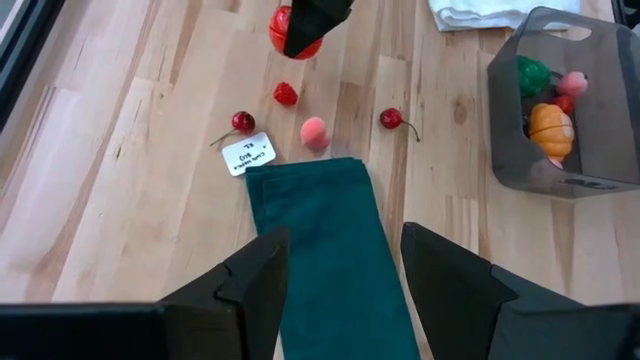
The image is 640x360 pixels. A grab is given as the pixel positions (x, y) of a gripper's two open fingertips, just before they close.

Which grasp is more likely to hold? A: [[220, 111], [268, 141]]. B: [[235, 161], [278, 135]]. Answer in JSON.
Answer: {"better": "A", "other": "misses"}

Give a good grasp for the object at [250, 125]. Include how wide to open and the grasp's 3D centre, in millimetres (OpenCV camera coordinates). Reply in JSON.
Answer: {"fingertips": [[234, 141], [253, 111]], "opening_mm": 40, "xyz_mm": [-83, -60, 345]}

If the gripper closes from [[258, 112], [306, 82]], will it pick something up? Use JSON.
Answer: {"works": true}

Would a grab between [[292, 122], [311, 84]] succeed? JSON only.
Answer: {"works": false, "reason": "slips"}

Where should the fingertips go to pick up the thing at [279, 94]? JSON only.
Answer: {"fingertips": [[278, 113], [292, 84]]}

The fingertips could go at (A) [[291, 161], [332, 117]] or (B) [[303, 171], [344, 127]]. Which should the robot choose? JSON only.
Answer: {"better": "A", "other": "slips"}

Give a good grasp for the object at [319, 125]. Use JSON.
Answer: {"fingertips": [[290, 132], [338, 147]]}

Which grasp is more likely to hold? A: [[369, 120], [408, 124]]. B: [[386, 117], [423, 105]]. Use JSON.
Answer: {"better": "A", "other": "finger_hits_object"}

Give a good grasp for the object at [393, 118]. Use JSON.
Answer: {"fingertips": [[372, 109], [404, 132]]}

